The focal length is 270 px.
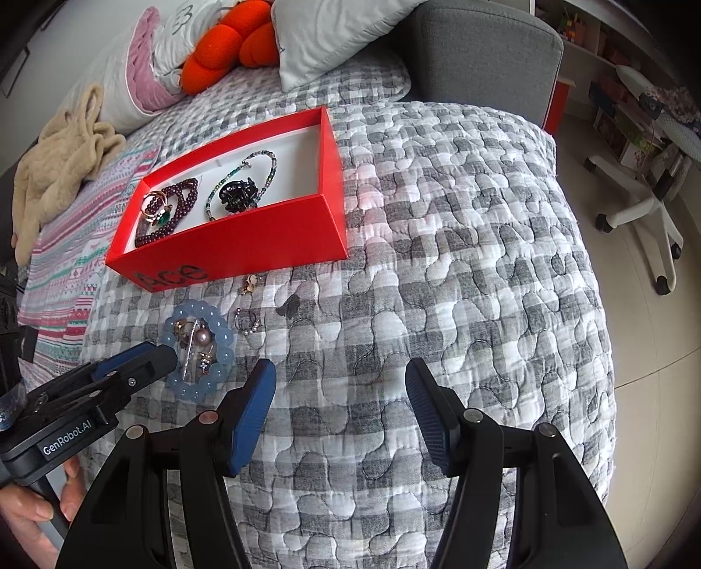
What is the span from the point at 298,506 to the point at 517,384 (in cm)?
13.4

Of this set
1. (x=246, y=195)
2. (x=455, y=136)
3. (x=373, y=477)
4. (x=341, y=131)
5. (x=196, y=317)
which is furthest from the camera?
(x=341, y=131)

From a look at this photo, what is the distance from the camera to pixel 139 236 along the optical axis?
166 mm

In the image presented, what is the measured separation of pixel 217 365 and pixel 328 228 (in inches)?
4.27

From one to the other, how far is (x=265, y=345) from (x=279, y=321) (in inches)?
0.68

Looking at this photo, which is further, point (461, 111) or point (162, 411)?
point (461, 111)

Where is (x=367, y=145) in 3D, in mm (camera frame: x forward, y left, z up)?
(207, -21, 130)

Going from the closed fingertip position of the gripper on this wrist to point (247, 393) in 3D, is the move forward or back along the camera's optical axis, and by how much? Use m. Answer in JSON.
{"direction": "back", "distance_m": 0.039}

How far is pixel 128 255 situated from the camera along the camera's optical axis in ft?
0.458

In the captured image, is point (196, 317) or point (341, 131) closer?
point (196, 317)

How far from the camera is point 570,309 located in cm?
12.4

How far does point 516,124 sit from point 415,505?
0.341 metres

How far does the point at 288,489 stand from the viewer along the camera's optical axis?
4.51 inches

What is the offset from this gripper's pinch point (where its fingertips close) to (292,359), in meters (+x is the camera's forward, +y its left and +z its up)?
(0.017, 0.029, 0.001)

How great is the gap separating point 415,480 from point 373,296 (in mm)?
103

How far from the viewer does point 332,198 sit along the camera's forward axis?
0.136m

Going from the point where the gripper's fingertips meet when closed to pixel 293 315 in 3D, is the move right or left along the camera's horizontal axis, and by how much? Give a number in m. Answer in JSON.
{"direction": "left", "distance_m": 0.030}

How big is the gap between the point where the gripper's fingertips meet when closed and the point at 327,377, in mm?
15

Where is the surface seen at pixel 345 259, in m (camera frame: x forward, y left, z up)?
(0.165, -0.001, 0.022)

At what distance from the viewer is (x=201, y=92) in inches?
19.62

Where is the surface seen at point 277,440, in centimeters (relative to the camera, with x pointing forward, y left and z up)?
(12.8, 3.5, -7.8)

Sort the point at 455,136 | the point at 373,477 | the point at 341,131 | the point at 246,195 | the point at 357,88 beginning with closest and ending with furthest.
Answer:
the point at 373,477 < the point at 246,195 < the point at 455,136 < the point at 341,131 < the point at 357,88

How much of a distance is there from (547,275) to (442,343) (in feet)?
0.284

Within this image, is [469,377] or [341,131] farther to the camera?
[341,131]

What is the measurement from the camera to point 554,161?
0.229 m

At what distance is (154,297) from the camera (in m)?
0.193

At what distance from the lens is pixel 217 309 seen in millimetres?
172
